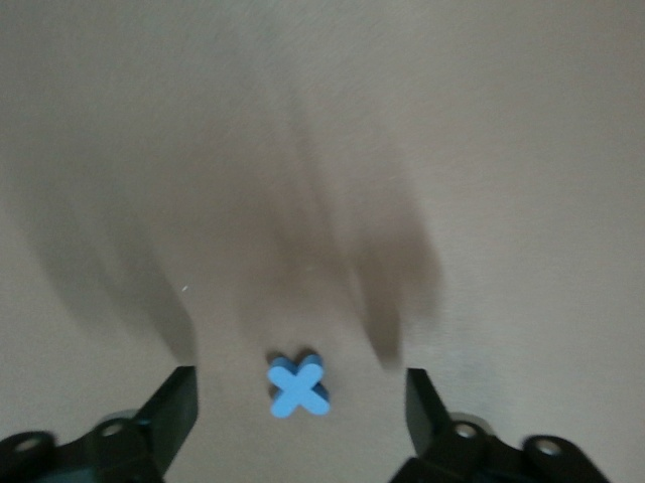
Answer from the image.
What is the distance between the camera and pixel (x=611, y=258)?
15.4 cm
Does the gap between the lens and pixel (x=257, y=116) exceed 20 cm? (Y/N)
N
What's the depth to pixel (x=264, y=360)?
16.6 cm
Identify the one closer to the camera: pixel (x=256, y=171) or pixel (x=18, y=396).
pixel (x=256, y=171)
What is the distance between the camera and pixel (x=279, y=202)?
15.0 cm
